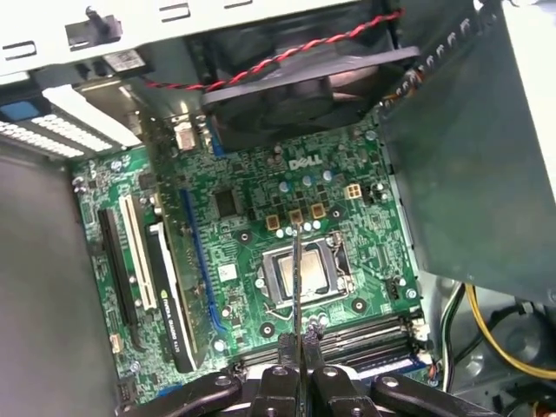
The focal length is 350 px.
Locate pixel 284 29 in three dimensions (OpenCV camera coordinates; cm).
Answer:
(0.3, -7.1, 13.3)

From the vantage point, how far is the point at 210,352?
0.267 meters

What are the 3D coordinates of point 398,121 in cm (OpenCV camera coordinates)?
(9.2, -7.0, 25.9)

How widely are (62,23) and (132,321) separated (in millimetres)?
209

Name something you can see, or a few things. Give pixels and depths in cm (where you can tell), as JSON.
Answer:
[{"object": "fan", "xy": [303, 79], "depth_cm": 13.3}, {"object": "processor socket", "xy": [303, 268]}]

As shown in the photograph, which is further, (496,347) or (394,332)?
(394,332)

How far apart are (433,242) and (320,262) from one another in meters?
0.085

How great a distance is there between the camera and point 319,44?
0.127 m

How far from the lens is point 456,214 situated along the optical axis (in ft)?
0.697

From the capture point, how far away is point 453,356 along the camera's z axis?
0.274 m

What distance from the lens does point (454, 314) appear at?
10.53 inches

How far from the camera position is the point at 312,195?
0.909 feet

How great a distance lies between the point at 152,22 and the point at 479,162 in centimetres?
16.6

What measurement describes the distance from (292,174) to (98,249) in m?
0.160

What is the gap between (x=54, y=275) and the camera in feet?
0.734

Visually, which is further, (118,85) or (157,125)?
(157,125)

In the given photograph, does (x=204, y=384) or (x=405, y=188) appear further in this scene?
(x=405, y=188)

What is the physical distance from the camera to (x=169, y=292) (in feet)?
0.653
